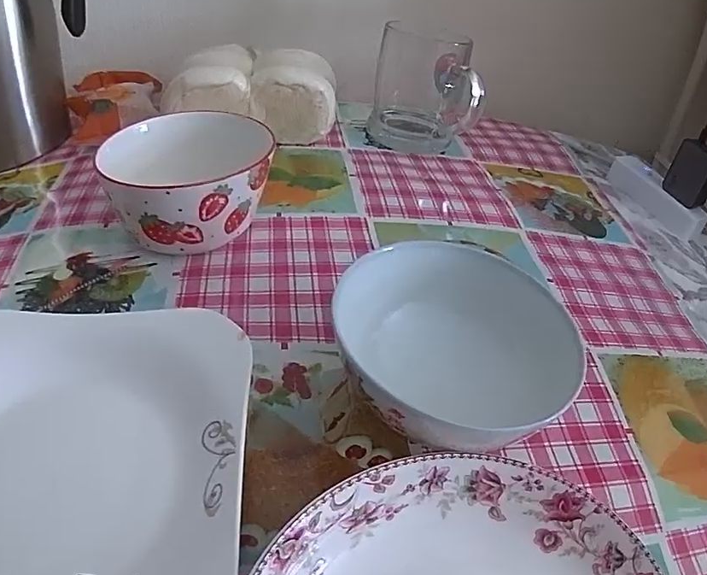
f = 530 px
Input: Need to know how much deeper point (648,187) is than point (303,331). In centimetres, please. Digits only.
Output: 20.5
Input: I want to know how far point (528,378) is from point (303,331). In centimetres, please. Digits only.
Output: 12.0
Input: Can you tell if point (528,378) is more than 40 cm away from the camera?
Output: Nope
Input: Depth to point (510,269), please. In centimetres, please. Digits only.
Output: 26.0
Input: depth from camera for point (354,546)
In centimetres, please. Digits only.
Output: 17.8
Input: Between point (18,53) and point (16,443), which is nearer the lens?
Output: point (16,443)
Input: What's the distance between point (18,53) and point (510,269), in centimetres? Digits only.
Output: 44.0
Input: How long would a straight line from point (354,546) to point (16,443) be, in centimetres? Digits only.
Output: 16.1
